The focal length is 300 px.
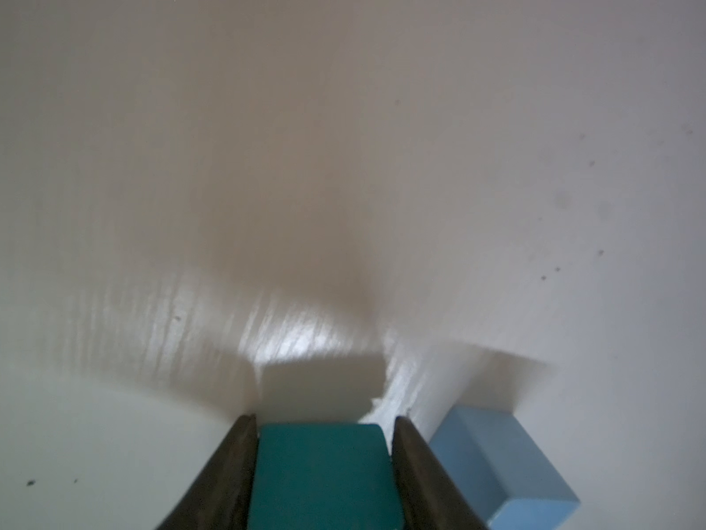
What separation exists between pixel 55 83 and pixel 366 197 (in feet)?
0.21

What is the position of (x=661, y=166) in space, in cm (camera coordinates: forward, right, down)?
(8.8, 8.2, -2.5)

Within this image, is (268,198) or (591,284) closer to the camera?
(268,198)

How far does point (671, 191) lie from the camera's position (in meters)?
0.09

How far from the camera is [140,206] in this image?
0.200 ft

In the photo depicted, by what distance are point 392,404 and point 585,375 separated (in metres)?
0.08

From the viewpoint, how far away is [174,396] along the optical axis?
8.4 cm

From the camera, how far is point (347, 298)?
0.08 metres

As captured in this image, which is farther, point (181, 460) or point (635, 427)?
point (635, 427)

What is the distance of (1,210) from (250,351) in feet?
0.20

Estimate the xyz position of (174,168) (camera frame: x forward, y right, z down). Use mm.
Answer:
(60, -38, -19)

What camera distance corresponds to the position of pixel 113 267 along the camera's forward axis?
2.55 inches

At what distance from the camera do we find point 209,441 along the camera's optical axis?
0.09 m

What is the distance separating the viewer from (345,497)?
7.7 cm

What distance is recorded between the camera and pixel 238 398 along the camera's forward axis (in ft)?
0.29

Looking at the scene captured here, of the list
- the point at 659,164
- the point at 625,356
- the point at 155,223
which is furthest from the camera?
the point at 625,356

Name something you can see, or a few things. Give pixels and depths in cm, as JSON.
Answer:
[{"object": "teal wedge", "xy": [321, 473], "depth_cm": 8.1}]

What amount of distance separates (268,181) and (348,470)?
76mm
